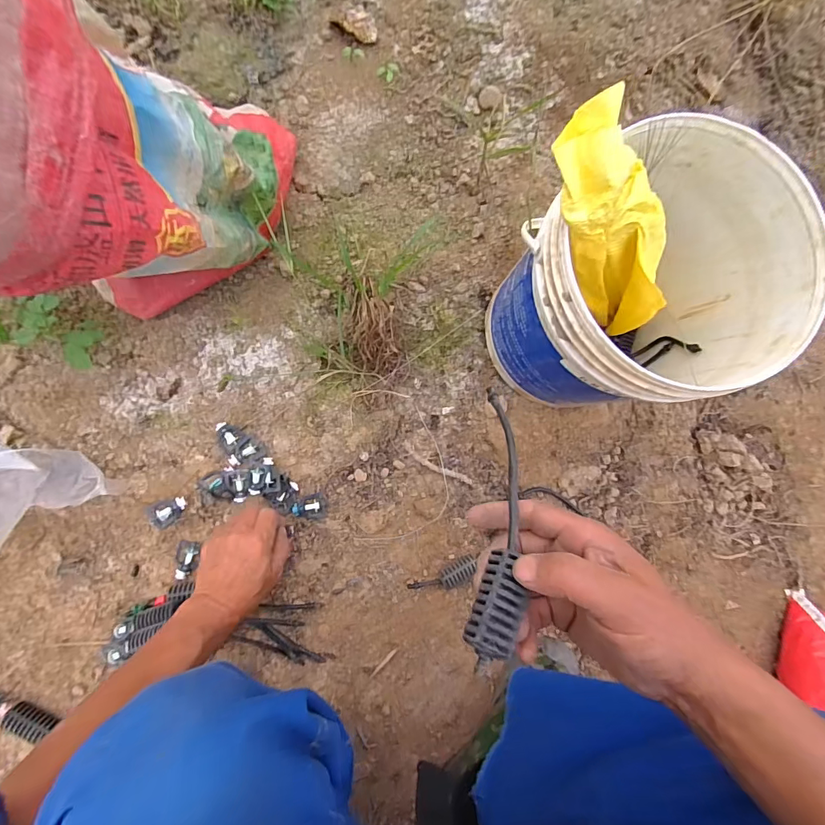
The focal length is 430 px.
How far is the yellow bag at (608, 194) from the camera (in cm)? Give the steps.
Edge pixels: (590, 99), (639, 327)
True size: about 21.6 cm
Apparent size = sqrt((639 - 590)^2 + (327 - 99)^2) = 233 px
Distance from the camera = focal length * true size / apparent size = 430 * 21.6 / 233 = 39.9 cm
